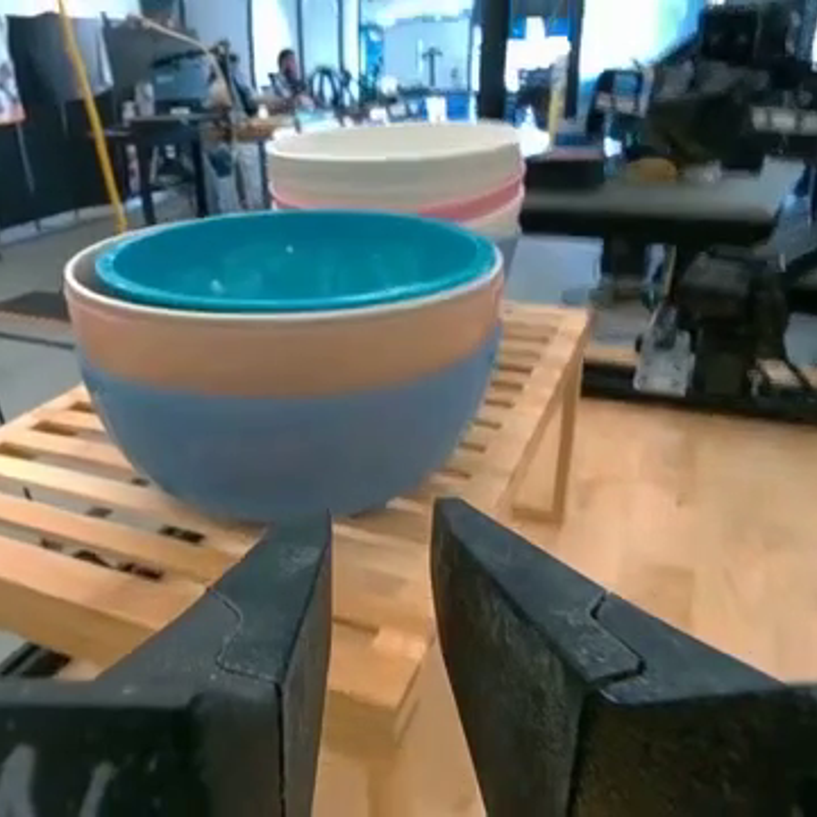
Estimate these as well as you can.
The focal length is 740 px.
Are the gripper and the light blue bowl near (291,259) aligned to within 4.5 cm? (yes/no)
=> Yes
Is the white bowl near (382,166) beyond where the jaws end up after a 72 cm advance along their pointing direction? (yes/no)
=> No
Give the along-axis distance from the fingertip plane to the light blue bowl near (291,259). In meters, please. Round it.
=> Roughly 0.26 m
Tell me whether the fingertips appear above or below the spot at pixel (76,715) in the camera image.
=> Above
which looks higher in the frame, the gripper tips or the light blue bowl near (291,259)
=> The light blue bowl near (291,259)
